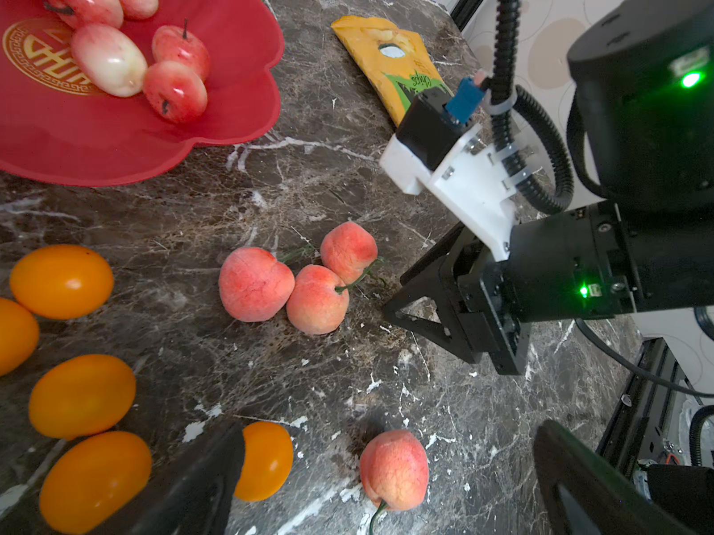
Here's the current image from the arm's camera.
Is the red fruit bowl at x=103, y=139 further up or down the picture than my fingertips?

up

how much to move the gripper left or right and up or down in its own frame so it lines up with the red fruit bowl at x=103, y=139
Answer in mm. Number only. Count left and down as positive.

179, -70

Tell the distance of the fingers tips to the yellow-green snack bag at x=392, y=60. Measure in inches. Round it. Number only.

16

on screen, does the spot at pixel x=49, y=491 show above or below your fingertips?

below

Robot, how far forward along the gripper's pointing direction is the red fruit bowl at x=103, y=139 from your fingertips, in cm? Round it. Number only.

14

